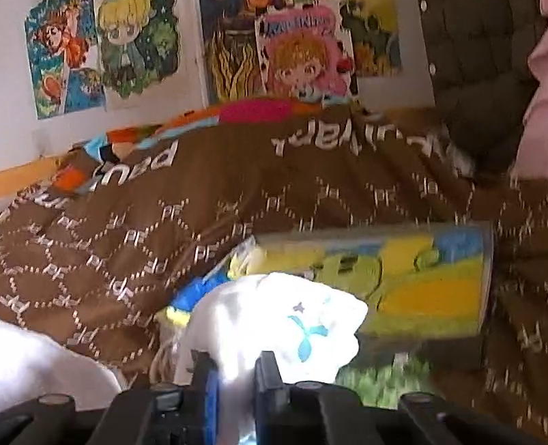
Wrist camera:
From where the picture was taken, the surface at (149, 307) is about 0.65 meters away.
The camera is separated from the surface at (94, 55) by 1.37 meters.
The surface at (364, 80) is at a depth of 1.28 meters.
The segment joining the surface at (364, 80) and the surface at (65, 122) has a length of 0.88 meters.
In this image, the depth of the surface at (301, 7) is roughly 1.26 meters.
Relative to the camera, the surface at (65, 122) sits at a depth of 1.43 meters.
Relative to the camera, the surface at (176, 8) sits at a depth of 1.31 meters.
